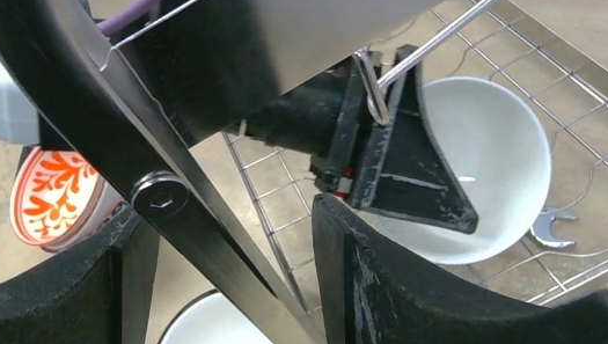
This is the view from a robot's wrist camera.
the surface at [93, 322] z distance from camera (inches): 3.1
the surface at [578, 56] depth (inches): 19.5
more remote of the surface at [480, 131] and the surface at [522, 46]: surface at [522, 46]
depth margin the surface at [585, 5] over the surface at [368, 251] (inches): 16.7
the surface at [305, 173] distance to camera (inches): 20.0
